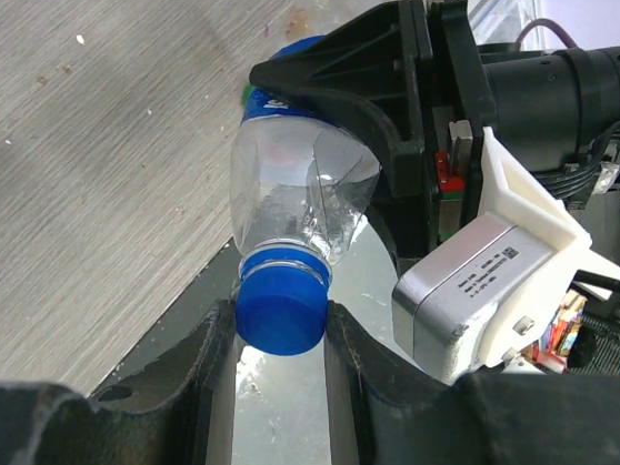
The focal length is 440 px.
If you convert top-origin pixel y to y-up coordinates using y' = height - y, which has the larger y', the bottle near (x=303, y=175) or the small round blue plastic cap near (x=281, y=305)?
The bottle
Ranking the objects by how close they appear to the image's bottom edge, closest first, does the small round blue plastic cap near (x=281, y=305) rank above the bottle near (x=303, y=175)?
Yes
